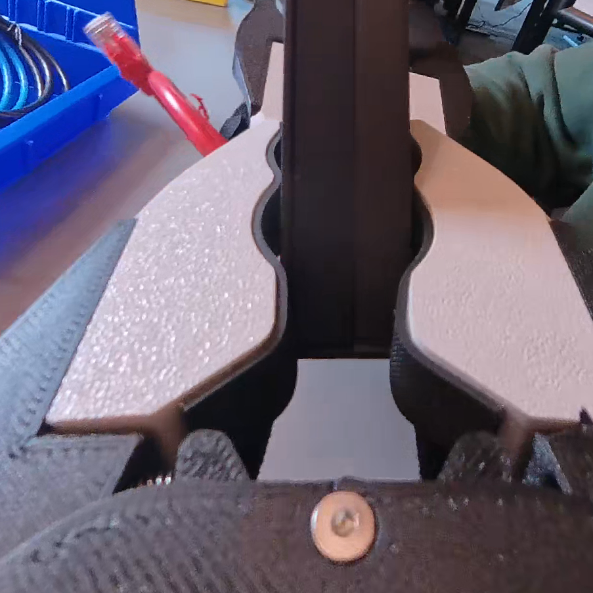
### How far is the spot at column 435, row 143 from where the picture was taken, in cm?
10.9

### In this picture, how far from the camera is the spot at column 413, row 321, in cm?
7.7

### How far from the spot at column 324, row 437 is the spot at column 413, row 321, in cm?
21.4

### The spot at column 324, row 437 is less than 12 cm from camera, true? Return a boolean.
false

